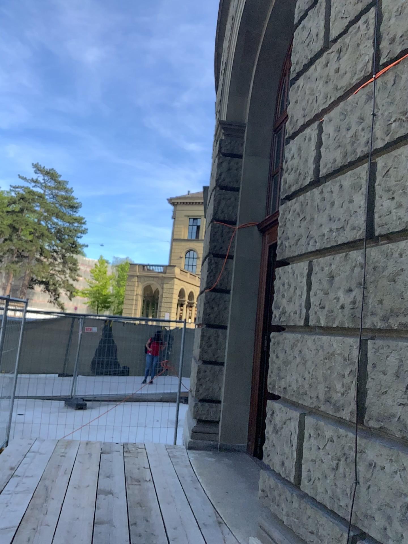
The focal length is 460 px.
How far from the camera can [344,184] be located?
2.84 meters

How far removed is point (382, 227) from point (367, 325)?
53 centimetres

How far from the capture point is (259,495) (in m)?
3.36

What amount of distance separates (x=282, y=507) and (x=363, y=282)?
1.61 metres

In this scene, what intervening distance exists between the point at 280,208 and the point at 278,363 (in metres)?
1.20

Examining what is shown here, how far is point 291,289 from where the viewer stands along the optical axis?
3297mm

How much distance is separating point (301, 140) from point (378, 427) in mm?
2130

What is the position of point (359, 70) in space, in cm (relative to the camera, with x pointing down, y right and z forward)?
(-124, 98, 287)

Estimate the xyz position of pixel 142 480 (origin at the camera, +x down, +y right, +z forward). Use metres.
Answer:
(2.16, -0.61, 4.59)

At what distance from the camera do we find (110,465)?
497cm

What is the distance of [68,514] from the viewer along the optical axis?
12.1ft

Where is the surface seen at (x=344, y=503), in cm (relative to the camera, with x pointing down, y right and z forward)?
(127, 75, 243)

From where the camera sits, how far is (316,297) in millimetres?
2959

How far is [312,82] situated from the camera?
341 cm

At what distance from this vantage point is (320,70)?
10.9ft

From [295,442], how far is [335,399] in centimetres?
53

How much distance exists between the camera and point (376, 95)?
2.64 m
